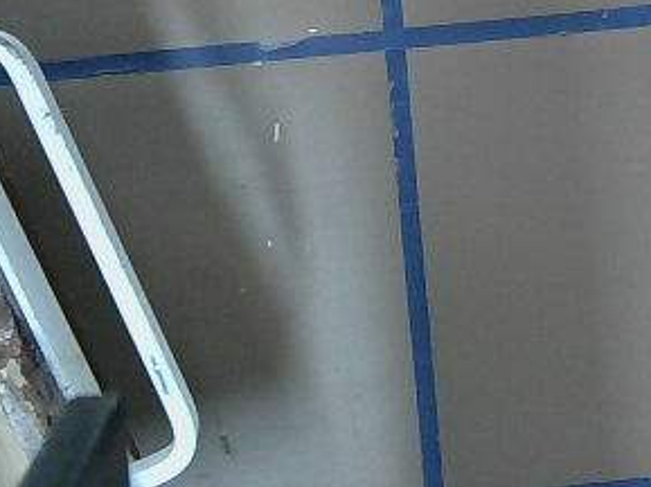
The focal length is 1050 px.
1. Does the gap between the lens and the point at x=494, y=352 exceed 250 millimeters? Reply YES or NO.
YES
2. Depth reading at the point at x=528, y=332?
514 millimeters
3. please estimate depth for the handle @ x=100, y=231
357 millimeters
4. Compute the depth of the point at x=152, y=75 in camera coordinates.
486 millimeters
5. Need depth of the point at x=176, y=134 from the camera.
492 millimeters
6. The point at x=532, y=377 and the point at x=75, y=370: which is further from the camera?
The point at x=532, y=377
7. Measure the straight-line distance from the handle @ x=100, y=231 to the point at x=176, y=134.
143 millimeters
